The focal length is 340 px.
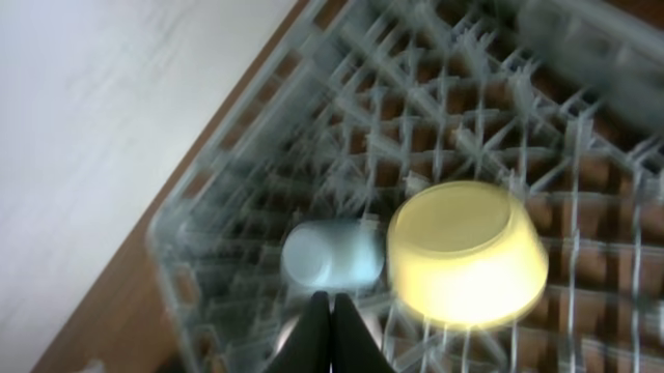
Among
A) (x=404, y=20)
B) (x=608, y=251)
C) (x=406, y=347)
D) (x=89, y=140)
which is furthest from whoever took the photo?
(x=89, y=140)

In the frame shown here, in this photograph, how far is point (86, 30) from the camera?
406 mm

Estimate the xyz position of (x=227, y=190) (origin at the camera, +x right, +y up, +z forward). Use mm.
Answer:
(-147, -7, 489)

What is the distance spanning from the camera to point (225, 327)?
43.1cm

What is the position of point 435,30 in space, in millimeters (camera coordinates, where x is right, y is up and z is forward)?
(114, 167, 360)

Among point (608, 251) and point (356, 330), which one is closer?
point (356, 330)

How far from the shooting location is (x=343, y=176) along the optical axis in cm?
40.0

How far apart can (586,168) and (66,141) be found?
639 millimetres

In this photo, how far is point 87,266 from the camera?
71.2cm

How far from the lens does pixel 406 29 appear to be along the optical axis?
14.66 inches

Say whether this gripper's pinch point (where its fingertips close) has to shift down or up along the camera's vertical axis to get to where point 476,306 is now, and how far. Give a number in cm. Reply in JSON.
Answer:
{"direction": "down", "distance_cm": 4.8}

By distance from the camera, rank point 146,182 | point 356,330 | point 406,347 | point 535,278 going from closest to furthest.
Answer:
1. point 356,330
2. point 535,278
3. point 406,347
4. point 146,182

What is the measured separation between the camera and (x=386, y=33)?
14.74 inches

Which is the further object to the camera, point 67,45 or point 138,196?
point 138,196

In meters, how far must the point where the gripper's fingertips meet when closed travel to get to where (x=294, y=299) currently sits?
0.341

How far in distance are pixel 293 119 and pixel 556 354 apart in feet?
1.217

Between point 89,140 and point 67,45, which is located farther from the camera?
point 89,140

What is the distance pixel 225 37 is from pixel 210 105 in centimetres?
12.2

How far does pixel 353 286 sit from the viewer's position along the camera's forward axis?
34.8 centimetres

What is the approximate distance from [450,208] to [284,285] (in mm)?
251

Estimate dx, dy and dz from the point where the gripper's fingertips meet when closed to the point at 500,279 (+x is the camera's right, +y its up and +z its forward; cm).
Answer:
(11.5, -2.8, 13.0)

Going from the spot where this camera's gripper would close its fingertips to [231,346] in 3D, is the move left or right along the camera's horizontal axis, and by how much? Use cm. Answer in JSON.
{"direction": "left", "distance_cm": 12.1}

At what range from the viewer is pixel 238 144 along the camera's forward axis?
0.439 metres

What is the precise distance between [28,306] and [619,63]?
1.027 meters

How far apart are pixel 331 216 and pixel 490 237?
204 mm

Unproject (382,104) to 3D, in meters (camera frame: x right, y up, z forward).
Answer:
(0.061, 0.092, 0.384)

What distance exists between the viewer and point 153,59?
1.539 feet
